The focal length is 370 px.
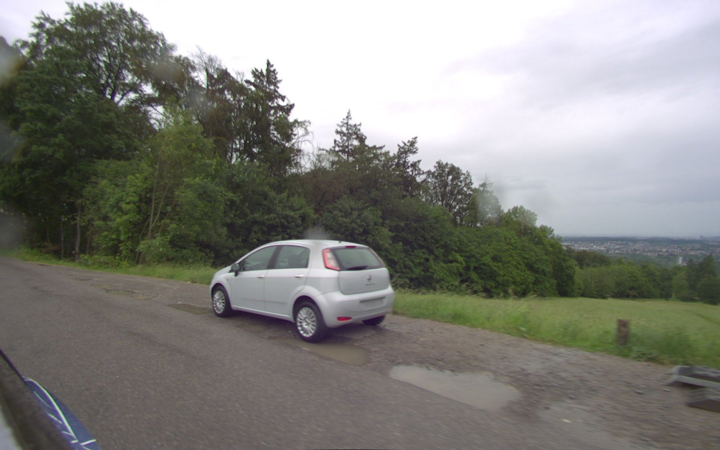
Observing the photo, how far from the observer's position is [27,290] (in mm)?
9840

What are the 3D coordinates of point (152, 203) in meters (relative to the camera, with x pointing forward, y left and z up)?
(27.69, 14.95, 1.47)

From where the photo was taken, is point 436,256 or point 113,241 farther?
point 436,256

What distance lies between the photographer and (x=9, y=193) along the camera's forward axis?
3237 cm

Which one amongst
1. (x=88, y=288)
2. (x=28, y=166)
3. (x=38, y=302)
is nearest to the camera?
(x=38, y=302)

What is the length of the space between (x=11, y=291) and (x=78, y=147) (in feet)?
94.0

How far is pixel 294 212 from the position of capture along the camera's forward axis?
117 feet

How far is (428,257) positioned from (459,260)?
857 cm

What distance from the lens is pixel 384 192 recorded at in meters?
50.8

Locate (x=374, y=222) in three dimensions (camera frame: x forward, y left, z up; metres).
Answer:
(47.36, -2.50, 0.08)

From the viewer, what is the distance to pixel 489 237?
241 ft

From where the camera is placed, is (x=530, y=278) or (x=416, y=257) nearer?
(x=416, y=257)

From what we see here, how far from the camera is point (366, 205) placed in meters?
45.6

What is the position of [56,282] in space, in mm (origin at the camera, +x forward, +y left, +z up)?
(11652, 9264, -1780)

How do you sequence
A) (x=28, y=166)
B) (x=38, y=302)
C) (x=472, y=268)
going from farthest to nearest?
(x=472, y=268) > (x=28, y=166) > (x=38, y=302)

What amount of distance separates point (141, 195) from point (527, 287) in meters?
69.2

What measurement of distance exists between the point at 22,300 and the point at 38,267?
10630 mm

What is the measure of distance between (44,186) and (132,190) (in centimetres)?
1893

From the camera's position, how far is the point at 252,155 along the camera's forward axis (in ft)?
152

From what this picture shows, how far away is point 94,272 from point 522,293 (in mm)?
76677

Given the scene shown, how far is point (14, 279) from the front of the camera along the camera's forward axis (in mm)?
12327

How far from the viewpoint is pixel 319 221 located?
141 feet

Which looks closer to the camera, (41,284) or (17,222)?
(41,284)
